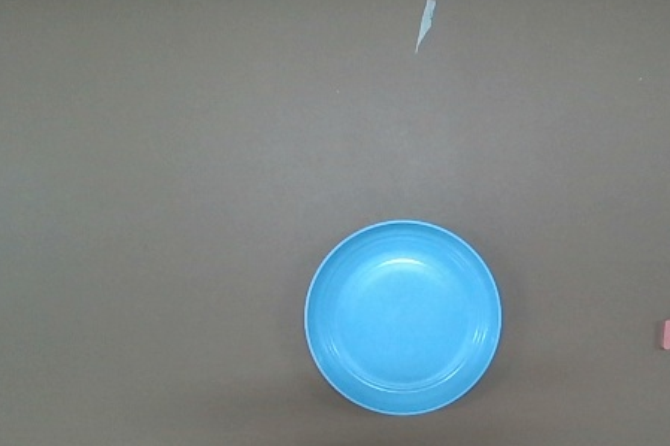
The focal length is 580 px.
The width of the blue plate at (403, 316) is 7.8 inches.
